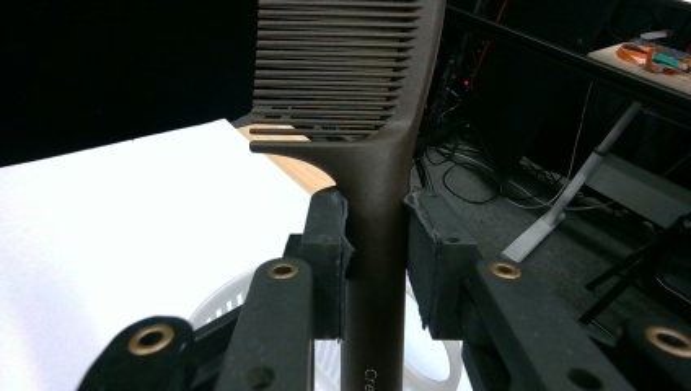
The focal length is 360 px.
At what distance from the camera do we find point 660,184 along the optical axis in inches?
46.29

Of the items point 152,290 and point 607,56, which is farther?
point 607,56

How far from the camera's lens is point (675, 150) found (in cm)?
116.8

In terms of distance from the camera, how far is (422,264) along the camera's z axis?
0.274 feet

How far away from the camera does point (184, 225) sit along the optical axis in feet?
1.10

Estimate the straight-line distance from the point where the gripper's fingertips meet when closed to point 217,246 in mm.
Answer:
249

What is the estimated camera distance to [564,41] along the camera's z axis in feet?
3.97

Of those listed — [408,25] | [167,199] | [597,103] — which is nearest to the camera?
[408,25]

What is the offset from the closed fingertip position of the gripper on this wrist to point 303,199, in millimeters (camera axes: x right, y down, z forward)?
(-54, -1, 284)

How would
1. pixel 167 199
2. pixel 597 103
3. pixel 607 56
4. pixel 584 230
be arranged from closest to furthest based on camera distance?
pixel 167 199, pixel 607 56, pixel 597 103, pixel 584 230

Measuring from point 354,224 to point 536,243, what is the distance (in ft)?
4.94

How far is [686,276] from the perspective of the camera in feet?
2.58

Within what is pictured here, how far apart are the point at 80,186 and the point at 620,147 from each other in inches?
61.12

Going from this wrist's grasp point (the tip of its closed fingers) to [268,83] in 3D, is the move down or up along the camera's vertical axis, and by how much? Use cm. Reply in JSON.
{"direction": "up", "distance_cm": 3.7}

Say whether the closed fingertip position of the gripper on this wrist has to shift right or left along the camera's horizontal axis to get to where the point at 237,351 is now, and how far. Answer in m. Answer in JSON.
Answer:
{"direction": "left", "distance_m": 0.024}

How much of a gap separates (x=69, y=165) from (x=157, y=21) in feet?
2.14

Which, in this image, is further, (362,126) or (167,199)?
(167,199)

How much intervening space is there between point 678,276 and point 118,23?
4.526 ft

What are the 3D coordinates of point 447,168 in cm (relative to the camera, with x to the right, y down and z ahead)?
(50.3, -12.9, 173.9)

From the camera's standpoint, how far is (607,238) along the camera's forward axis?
1529mm

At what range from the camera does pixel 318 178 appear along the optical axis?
0.43 m

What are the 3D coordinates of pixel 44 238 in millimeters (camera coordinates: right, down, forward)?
(-253, 37, 297)

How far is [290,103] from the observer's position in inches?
3.80

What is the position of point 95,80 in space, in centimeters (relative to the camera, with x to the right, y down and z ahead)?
(-57.4, -26.3, 80.9)

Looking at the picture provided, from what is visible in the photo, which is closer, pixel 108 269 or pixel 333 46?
pixel 333 46

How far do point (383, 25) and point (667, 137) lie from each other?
1531 millimetres

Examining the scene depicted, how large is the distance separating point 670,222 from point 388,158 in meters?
1.54
